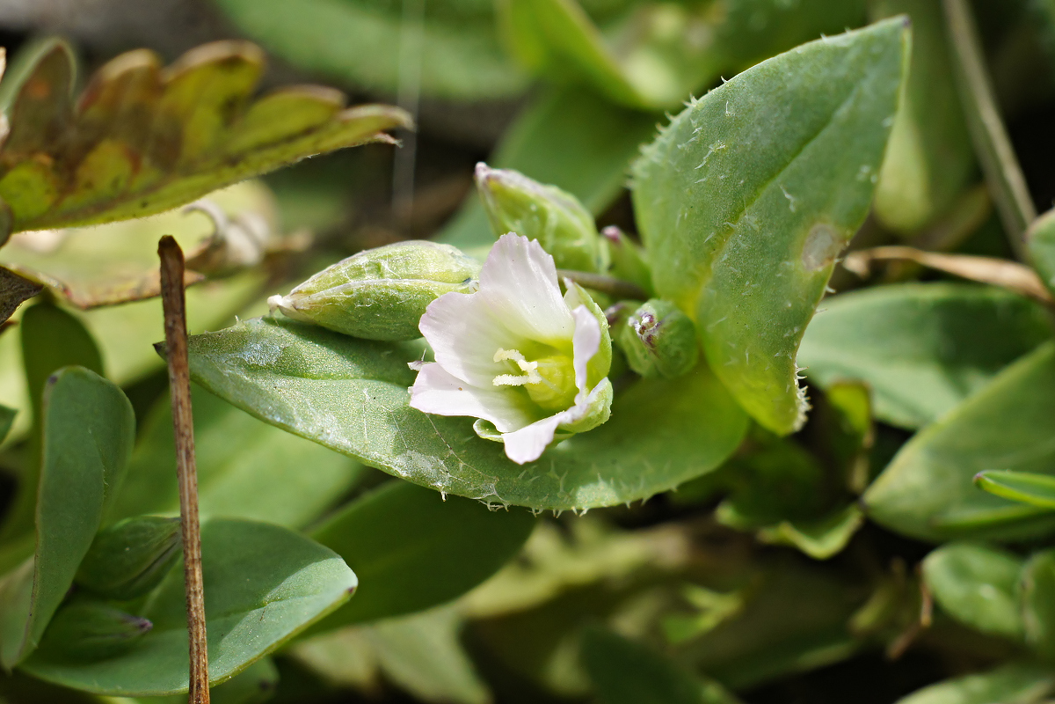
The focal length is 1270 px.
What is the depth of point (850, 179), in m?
0.041
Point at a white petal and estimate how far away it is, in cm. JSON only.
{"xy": [469, 399], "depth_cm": 4.5}
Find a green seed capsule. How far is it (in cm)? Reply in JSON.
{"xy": [381, 289], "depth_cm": 4.5}
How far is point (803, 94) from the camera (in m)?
0.042
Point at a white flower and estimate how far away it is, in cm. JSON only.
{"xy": [518, 353], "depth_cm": 4.5}
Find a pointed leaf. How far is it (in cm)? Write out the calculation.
Pixel: (447, 449)
Edges: (194, 372), (730, 453)
Span in the image = sqrt((730 - 194)^2 + (453 - 372)^2) = 542 px
True span: about 1.9 cm
Depth = focal length * true span / span in the image = 1270 * 1.9 / 542 = 4.5 cm
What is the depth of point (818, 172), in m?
0.042
